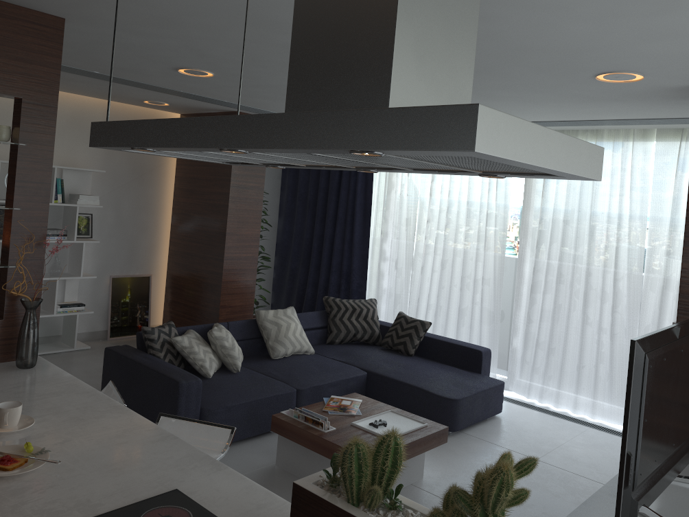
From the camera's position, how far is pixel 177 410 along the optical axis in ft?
12.9

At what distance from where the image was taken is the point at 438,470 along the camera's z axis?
13.6ft

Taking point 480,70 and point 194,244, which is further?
point 194,244

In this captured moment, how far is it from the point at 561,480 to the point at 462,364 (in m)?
1.58

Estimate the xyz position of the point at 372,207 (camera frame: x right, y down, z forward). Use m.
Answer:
(0.33, -0.60, 7.16)

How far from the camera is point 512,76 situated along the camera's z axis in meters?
3.53

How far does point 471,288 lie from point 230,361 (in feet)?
8.95

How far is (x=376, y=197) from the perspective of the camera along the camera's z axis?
7148 mm

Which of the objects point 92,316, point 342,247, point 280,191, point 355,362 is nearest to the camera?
point 355,362

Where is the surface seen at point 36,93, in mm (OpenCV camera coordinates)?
(-1574, -844, 3042)

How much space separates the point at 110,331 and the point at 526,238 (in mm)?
4470

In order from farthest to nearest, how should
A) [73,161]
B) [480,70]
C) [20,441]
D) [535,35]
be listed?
1. [73,161]
2. [480,70]
3. [535,35]
4. [20,441]

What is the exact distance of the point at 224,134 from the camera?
1078 millimetres

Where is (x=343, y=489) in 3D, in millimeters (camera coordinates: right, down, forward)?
(-3, 610, 1670)

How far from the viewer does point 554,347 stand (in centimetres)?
567

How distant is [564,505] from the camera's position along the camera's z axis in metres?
3.82

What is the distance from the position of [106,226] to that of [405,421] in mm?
4111

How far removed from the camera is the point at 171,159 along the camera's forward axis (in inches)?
275

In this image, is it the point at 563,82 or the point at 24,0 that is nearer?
the point at 24,0

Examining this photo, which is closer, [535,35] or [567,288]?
[535,35]

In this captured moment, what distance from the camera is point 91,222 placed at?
6361 mm

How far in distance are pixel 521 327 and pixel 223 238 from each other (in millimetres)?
3110

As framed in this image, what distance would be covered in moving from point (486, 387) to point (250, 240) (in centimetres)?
288
